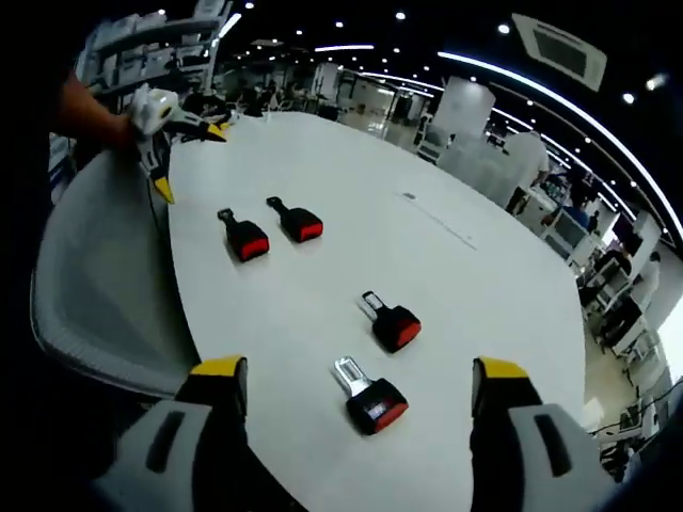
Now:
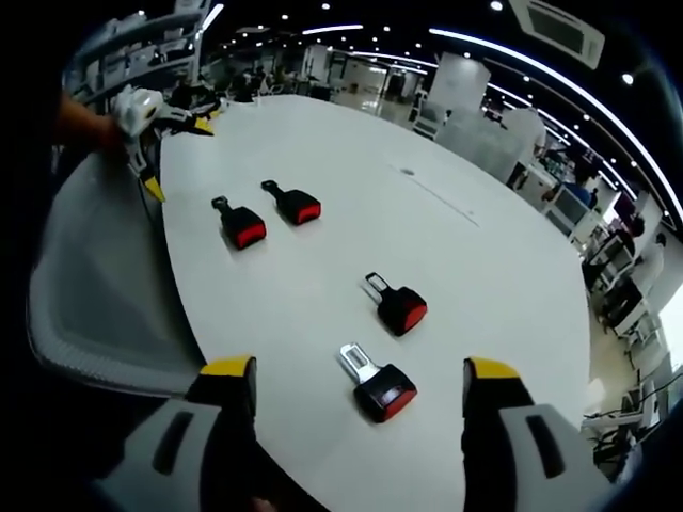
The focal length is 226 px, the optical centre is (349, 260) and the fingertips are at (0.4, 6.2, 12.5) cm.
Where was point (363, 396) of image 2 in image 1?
[355, 408]
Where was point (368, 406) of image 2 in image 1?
[360, 419]
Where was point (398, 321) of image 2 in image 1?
[392, 338]
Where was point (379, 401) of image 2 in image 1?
[371, 413]
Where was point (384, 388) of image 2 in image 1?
[375, 401]
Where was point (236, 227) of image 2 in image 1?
[240, 240]
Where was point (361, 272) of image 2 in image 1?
[357, 290]
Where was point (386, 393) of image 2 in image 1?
[378, 405]
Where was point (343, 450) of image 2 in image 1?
[334, 463]
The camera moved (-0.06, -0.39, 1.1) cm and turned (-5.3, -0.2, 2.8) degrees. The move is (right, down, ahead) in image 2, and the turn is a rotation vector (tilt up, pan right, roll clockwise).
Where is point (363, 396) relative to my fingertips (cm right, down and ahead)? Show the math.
Match in image 1: (355, 408)
Lens distortion: too large to triangulate
Depth by eye ≈ 18.1 cm
Right of the camera ≈ 1.3 cm
Down from the camera ≈ 12.5 cm
Offset = (right, down, depth) - fingertips = (1.3, 12.5, 18.1) - (0.4, 6.2, 12.5) = (0.9, 6.3, 5.6) cm
Would the fingertips close on that exact spot? no
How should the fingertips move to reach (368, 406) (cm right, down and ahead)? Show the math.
Match in image 1: (360, 419)
Lens distortion: too large to triangulate
Depth by eye ≈ 17.8 cm
Right of the camera ≈ 1.8 cm
Down from the camera ≈ 13.6 cm
Offset = (right, down, depth) - fingertips = (1.8, 13.6, 17.8) - (0.4, 6.2, 12.5) = (1.4, 7.4, 5.3) cm
Would the fingertips close on that exact spot? no
